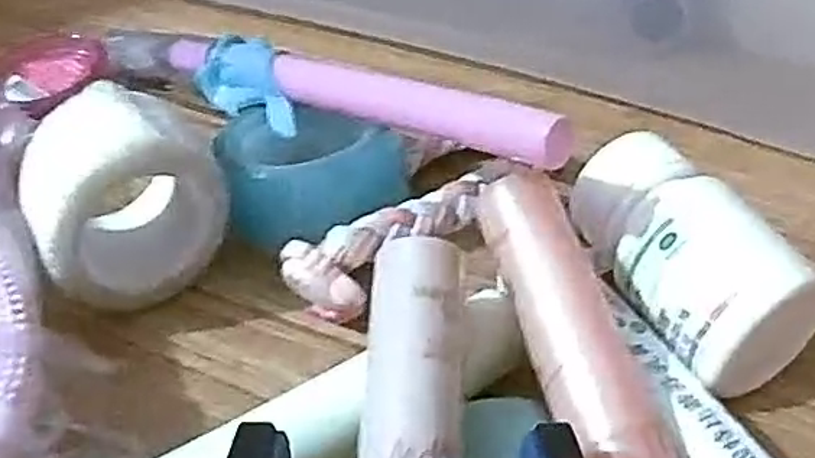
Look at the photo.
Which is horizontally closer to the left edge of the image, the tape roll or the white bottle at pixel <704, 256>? The tape roll.
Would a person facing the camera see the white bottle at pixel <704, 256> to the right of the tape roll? No.
